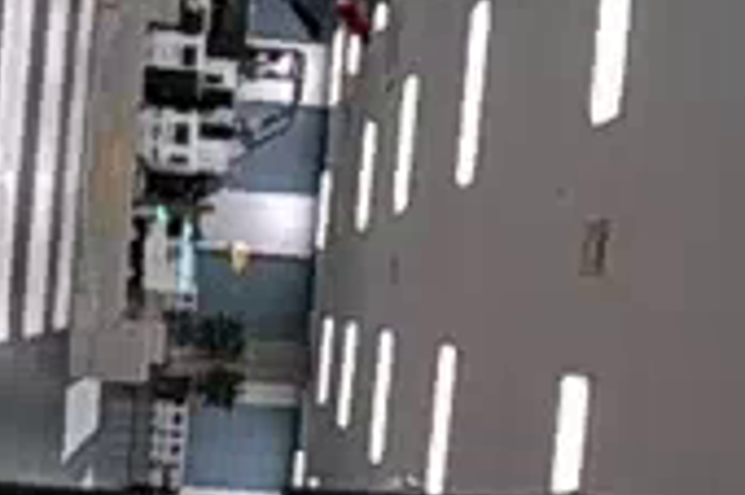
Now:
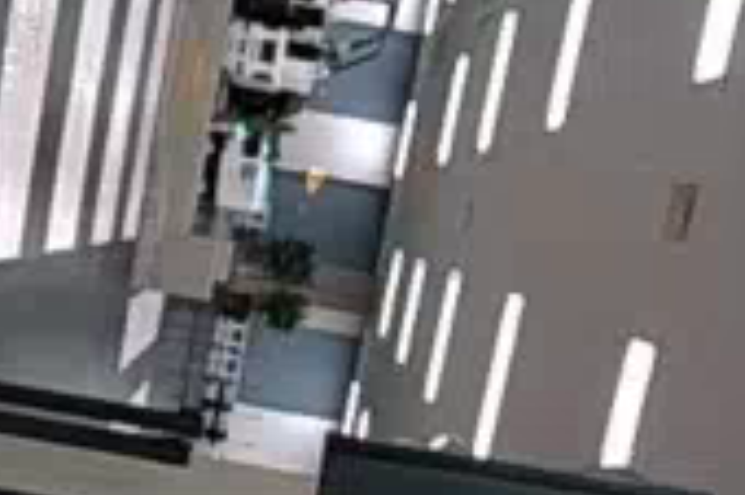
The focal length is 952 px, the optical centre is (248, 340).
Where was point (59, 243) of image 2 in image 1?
out of view
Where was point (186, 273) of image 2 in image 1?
[121, 359]
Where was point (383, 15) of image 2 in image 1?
[289, 91]
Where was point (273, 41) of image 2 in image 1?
[186, 124]
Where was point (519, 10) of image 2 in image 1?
[418, 75]
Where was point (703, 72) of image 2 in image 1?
[599, 114]
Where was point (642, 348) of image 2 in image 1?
[575, 383]
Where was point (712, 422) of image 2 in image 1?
[652, 446]
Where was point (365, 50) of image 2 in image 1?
[276, 126]
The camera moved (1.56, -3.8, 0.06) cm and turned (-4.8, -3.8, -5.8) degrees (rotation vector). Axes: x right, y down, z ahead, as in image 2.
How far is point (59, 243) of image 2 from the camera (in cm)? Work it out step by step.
Match in image 1: out of view, so can't triangulate
Estimated depth ≈ 410.1 cm
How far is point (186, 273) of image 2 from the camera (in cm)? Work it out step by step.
Match in image 1: (121, 359)
Lens distortion: small
With the camera's turn undone = (121, 359) rotated by (4.8, 3.8, 5.8) degrees = (187, 270)
Disparity in y = 270 - 273 = -3 px, too small to triangulate
Estimated depth ≈ 665.1 cm
